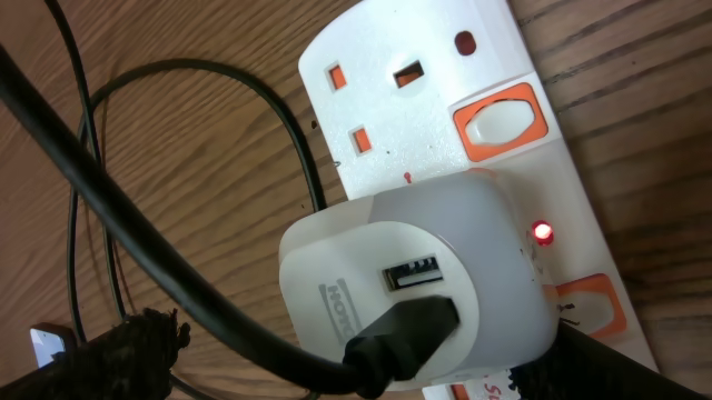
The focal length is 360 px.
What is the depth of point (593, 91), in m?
0.104
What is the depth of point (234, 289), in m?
0.199
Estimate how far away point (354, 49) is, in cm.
11.2
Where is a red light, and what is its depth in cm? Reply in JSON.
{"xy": [542, 229], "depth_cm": 9.5}
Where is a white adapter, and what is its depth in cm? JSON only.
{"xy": [424, 239], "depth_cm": 7.4}
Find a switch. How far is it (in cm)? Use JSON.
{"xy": [503, 120], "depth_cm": 9.6}
